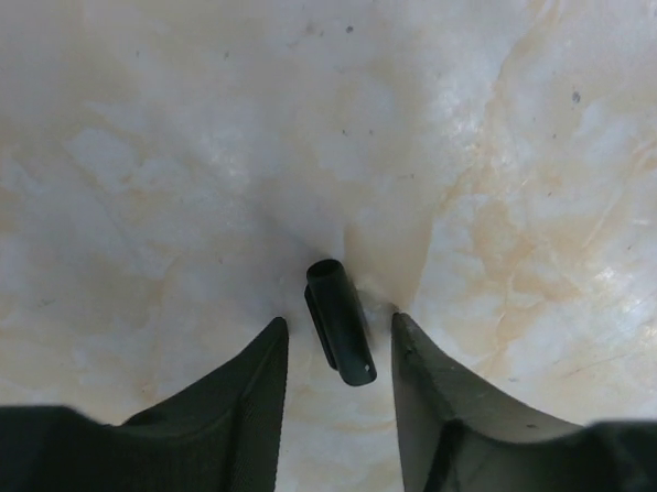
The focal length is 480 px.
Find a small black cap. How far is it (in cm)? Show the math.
Location: (340, 321)
Edges: (318, 331), (363, 316)
Size in the image = sqrt((363 - 318)**2 + (331 - 316)**2) = 47 px
Actual size ~ 1.4 cm
Distance = focal length * actual size / size in the image = 480 * 1.4 / 47 = 14.3 cm
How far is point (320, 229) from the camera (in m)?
0.131
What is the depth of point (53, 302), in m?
0.144
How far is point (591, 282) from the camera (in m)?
0.141
